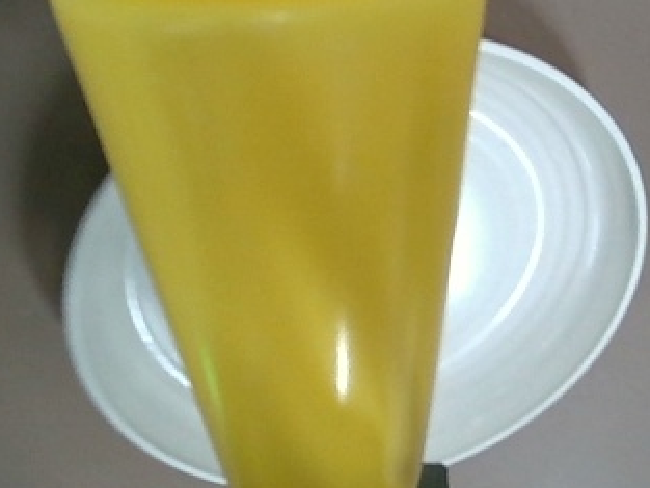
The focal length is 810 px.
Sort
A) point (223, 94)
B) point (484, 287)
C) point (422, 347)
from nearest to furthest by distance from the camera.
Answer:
point (223, 94) < point (422, 347) < point (484, 287)

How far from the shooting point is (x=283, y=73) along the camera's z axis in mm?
81

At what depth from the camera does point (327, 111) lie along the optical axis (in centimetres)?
8.4

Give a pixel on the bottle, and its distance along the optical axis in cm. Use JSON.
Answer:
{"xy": [285, 237], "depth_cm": 8.8}

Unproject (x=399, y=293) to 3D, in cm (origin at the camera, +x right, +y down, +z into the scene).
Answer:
(0.9, 0.6, 9.7)

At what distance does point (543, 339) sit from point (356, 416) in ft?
0.770

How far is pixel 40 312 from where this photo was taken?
286 mm

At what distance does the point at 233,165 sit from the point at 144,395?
223mm

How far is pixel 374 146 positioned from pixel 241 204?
16mm

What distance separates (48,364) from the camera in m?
0.301

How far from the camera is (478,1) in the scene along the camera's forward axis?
0.543 feet

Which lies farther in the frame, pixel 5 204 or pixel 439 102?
pixel 5 204

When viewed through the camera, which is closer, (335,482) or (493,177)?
(335,482)

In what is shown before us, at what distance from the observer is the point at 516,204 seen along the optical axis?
28.6cm

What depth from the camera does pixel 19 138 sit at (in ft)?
0.809

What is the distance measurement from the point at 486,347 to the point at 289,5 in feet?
0.867

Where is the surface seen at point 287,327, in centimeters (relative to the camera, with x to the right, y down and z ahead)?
(-0.4, 0.9, 9.2)

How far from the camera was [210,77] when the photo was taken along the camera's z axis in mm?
81
